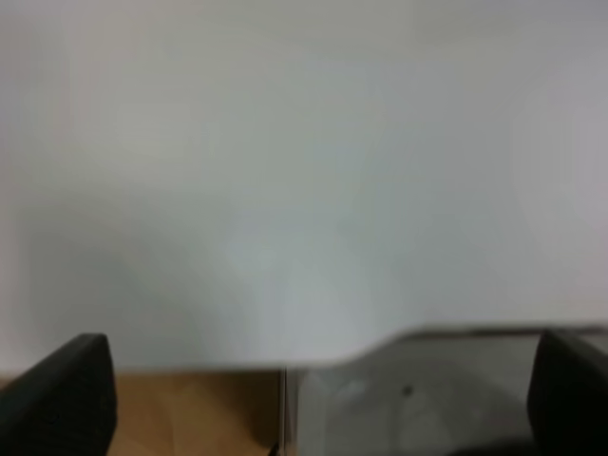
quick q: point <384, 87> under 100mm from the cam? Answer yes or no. no
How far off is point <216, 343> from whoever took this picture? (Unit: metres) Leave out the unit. 0.287
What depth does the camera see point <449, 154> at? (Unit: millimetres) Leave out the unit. 263
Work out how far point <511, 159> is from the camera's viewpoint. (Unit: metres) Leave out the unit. 0.267
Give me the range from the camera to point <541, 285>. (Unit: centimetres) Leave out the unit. 29.4
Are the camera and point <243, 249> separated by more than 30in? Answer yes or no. no
